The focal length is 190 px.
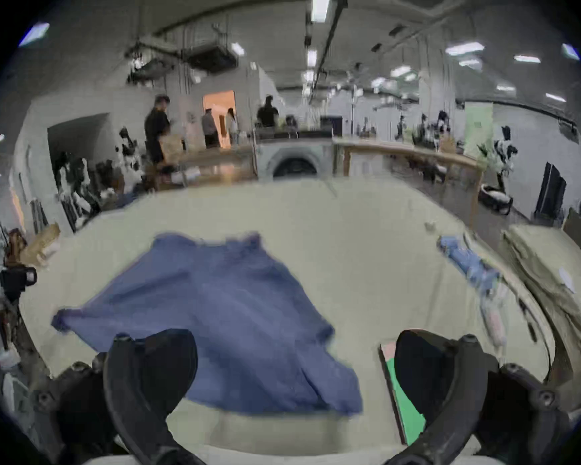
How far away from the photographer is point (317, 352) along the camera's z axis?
22.5cm

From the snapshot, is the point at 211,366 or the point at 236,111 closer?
the point at 211,366

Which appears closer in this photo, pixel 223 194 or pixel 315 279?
pixel 315 279

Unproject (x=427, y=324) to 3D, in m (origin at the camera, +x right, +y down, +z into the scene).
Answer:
(0.234, 0.155, 0.243)

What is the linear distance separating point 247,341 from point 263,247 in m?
0.24

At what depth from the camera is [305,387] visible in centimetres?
18.6

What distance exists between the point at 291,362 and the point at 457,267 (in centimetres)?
44.6

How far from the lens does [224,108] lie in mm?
5149

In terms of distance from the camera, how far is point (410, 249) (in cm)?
42.3

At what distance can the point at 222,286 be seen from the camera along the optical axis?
330 millimetres

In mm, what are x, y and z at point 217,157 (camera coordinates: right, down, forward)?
(-617, -640, 1455)

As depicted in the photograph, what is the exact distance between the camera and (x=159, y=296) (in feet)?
1.02

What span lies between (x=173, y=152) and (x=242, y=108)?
16.437ft

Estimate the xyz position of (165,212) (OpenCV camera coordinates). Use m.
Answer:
(-0.558, -0.093, 0.732)

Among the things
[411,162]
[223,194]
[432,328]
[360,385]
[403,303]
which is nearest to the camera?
[360,385]

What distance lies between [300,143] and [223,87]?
578.4cm

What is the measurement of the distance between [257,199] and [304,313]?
57.3cm

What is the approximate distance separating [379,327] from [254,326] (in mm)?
198

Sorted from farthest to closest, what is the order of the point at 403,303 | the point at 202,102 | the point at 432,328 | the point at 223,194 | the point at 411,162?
1. the point at 202,102
2. the point at 411,162
3. the point at 223,194
4. the point at 403,303
5. the point at 432,328

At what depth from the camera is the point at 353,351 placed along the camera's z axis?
22.8 centimetres

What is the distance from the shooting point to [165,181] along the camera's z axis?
3846 millimetres

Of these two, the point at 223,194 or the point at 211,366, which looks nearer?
the point at 211,366

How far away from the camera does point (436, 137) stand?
2.81m
